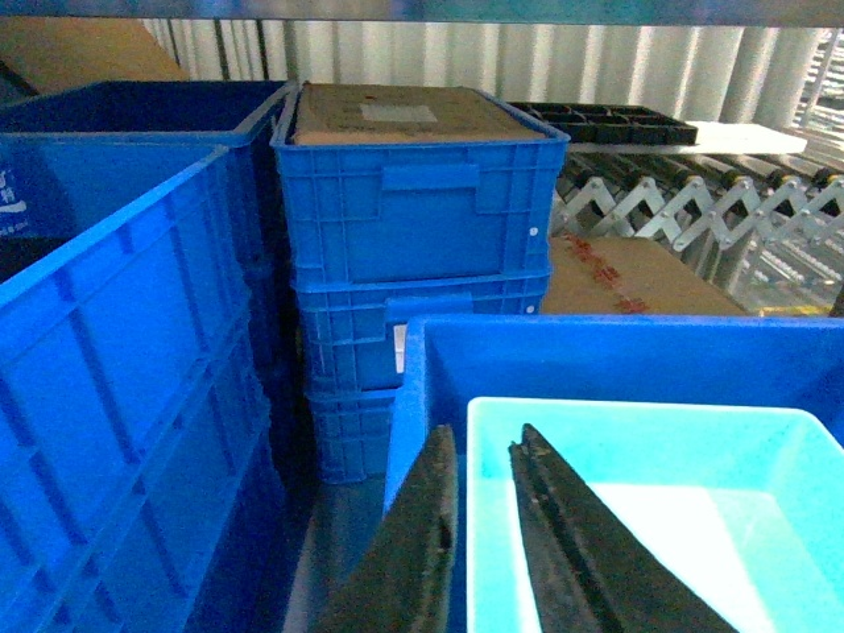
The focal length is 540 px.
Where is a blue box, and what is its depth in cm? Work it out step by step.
Location: (409, 211)
Edges: (284, 190), (553, 188)
Span in the image = √((553 - 284)² + (190 - 188)²) = 269 px
Actual span ≈ 29.5 cm
Depth = focal length · actual span / span in the image = 540 · 29.5 / 269 = 59.2 cm
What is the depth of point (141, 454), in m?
0.367
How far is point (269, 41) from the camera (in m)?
1.383
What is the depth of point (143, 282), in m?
0.372
